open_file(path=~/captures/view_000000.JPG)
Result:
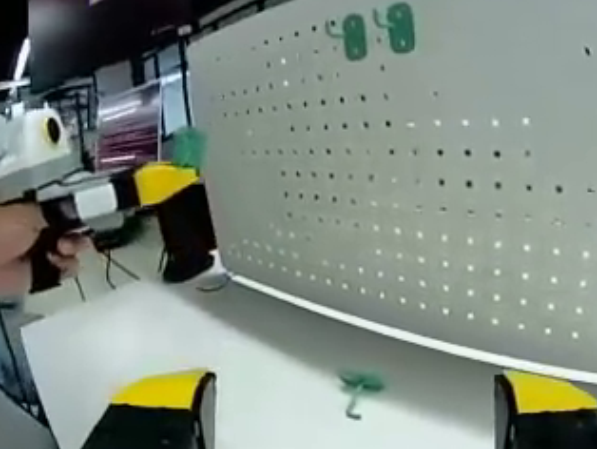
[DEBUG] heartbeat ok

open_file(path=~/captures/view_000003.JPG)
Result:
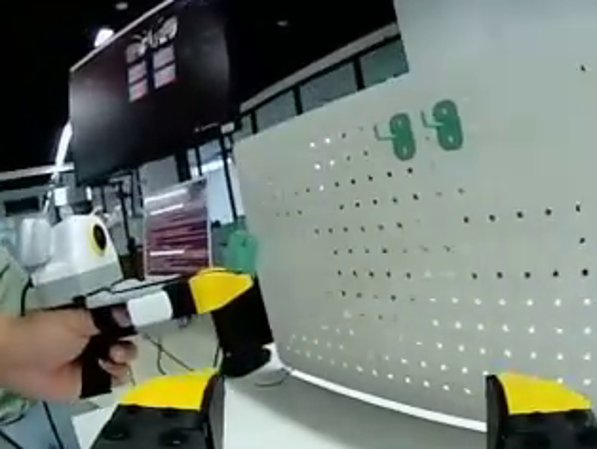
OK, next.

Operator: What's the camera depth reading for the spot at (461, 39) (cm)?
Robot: Looks like 252 centimeters.
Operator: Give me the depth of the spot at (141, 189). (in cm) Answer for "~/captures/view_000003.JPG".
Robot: It's about 414 centimeters away.
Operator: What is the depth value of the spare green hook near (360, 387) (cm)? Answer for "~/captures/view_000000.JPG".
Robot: Roughly 35 centimeters.
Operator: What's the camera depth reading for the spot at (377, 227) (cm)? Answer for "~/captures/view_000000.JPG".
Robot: 40 centimeters, roughly.
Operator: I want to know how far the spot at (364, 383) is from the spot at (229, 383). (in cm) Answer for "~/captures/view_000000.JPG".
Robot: Close to 14 centimeters.
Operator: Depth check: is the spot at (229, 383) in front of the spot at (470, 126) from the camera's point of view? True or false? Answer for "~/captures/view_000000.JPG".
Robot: False
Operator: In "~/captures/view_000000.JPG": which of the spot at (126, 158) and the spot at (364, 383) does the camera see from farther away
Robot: The spot at (126, 158) is further.
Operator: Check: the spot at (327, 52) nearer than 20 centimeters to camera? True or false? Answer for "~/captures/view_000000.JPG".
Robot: False
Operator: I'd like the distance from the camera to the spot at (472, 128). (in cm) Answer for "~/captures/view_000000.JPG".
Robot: Close to 29 centimeters.
